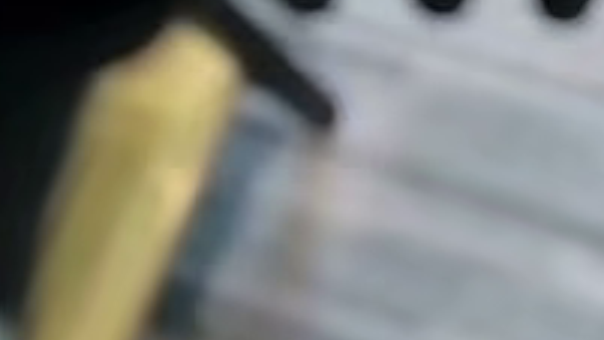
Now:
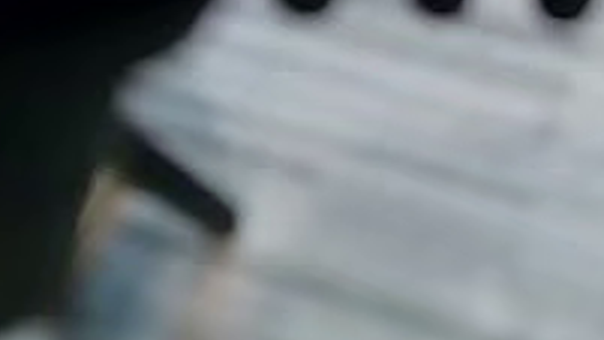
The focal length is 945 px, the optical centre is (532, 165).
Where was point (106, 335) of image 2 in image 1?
[225, 219]
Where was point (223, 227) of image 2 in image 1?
[325, 120]
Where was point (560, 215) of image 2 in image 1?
out of view
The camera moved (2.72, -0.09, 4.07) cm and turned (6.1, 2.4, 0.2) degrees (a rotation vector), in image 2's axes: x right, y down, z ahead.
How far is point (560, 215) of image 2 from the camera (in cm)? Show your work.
Same point in image 1: out of view, so can't triangulate
Depth ≈ 61.9 cm
